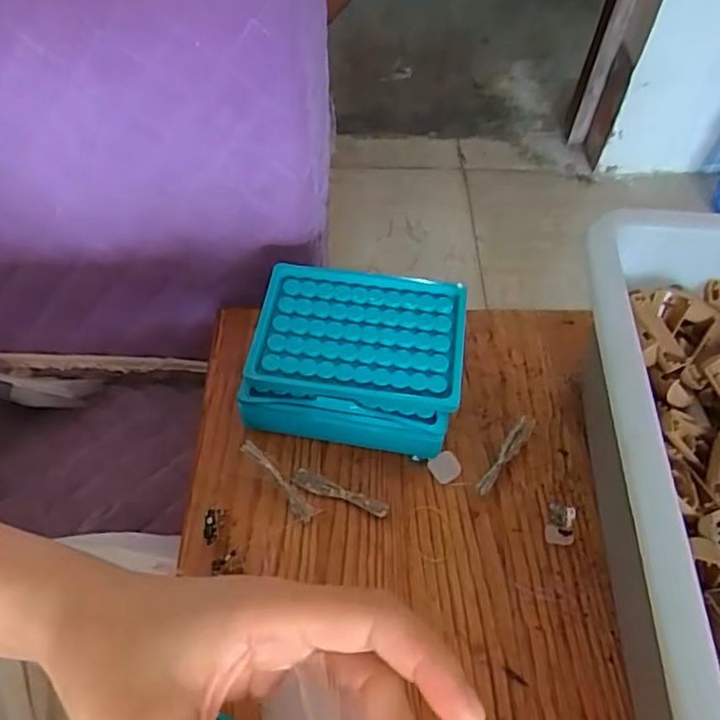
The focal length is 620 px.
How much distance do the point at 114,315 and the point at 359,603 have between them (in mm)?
399

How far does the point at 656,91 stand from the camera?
4.753 feet

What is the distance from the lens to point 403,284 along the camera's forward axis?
1.419 ft

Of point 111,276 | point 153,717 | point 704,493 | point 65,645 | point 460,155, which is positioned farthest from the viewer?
point 460,155

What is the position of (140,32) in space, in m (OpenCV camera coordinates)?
(-0.127, -0.189, 0.360)

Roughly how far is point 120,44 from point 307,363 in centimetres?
21.6

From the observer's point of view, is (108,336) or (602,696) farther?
(108,336)

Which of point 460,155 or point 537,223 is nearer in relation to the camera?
point 537,223

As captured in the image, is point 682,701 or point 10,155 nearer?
point 682,701

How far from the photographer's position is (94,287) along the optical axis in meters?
0.484

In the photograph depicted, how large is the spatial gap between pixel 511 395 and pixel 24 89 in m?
0.374

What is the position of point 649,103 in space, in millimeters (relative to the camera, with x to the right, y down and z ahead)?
(681, -602, 1463)

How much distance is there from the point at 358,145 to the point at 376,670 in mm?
1506

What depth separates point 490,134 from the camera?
5.411 feet

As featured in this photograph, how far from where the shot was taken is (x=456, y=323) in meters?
0.412

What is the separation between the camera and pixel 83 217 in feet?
1.451

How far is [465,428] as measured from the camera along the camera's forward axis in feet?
1.420

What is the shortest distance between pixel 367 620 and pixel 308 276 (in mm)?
294

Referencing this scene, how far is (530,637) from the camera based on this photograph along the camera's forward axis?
35.5 centimetres

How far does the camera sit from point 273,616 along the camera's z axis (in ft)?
0.581

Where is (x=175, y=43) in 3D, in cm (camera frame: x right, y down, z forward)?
(-10.8, -18.6, 36.5)

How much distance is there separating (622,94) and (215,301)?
4.505 feet

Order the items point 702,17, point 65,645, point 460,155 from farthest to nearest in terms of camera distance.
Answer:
point 460,155 > point 702,17 > point 65,645
